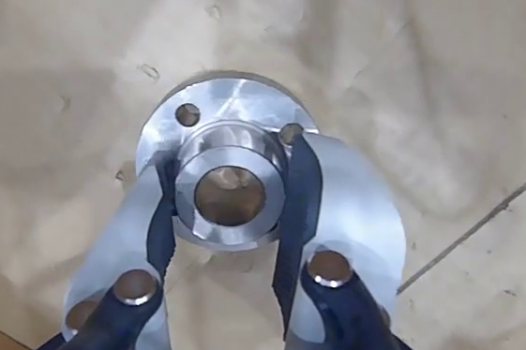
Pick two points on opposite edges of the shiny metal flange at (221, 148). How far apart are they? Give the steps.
Real size ≈ 5.2 cm
Endpoints: (186, 238), (250, 77)
Size in the image = √((250 − 186)² + (238 − 77)²) = 173 px
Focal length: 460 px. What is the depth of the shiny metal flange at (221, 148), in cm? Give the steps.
Depth = focal length × real size ÷ size in the image = 460 × 5.2 ÷ 173 = 13.8 cm
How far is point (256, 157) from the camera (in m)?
0.128
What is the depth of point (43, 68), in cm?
13.6
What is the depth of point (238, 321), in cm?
16.7
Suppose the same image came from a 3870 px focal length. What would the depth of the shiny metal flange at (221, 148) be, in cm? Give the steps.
Depth = focal length × real size ÷ size in the image = 3870 × 5.2 ÷ 173 = 116.3 cm
